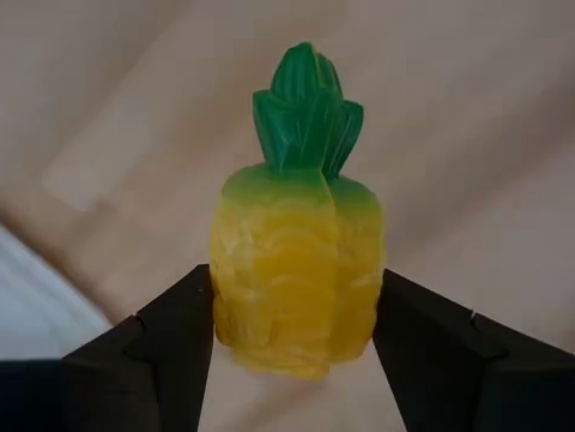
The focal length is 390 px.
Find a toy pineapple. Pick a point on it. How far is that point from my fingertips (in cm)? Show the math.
Where the fingertips would meet: at (291, 287), depth ≈ 11.0 cm
Toy pineapple: at (296, 233), depth ≈ 7.9 cm
Ahead = object depth − fingertip depth = 7.9 − 11.0 = -3.1 cm
Right of the fingertips ≈ -0.2 cm
Down from the fingertips ≈ -1.6 cm
Total distance = √(ahead² + right² + down²) = √((-3.1)² + (-0.2)² + (-1.6)²) = 3.5 cm
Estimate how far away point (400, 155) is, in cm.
16.0
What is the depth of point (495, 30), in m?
0.139
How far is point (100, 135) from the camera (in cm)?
15.0
